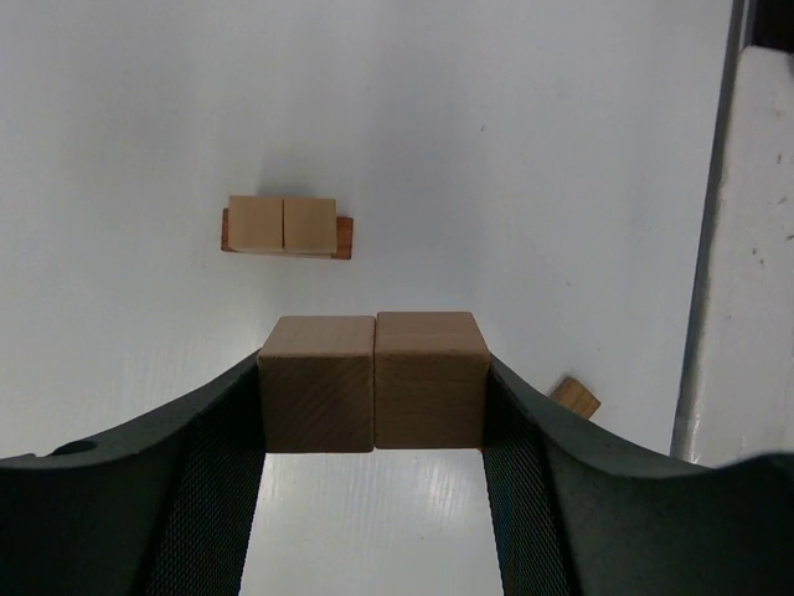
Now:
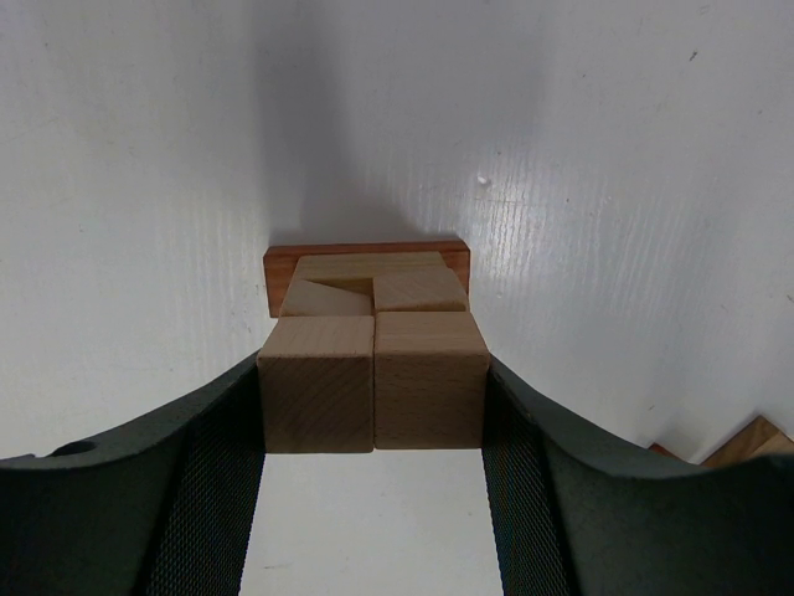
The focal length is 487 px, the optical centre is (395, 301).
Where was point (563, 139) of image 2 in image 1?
[411, 164]
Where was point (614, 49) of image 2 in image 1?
[437, 119]
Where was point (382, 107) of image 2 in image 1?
[307, 135]
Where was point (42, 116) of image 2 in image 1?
[108, 116]
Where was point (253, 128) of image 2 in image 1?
[230, 137]
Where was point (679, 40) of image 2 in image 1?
[471, 119]
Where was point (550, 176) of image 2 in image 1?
[404, 185]
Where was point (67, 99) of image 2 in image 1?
[125, 109]
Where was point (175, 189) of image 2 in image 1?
[176, 166]
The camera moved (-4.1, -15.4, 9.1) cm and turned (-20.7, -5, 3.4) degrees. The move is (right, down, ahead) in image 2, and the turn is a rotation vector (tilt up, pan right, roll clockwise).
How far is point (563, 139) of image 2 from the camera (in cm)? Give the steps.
In image 1: (411, 164)
Lens distortion: small
Without the rotation = (411, 164) rotated by (20.7, 5, -3.4) degrees = (446, -62)
Disparity in y = -62 - 139 = -201 px
Pixels from centre = -62 - 301 = -363 px
Depth = (focal length * move down - pixels from centre * move ahead) / disparity = (487 * (-15.4) - (-363) * 9.1) / (-201) = (-7499.8 - (-3303.3)) / (-201) = -4196.5 / (-201) = 20.9 cm
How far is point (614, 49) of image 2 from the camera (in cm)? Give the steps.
In image 1: (437, 119)
Lens distortion: small
Without the rotation = (437, 119) rotated by (20.7, 5, -3.4) degrees = (477, -134)
Disparity in y = -134 - 49 = -183 px
Pixels from centre = -134 - 301 = -435 px
Depth = (focal length * move down - pixels from centre * move ahead) / disparity = (487 * (-15.4) - (-435) * 9.1) / (-183) = (-7499.8 - (-3958.5)) / (-183) = -3541.3 / (-183) = 19.4 cm
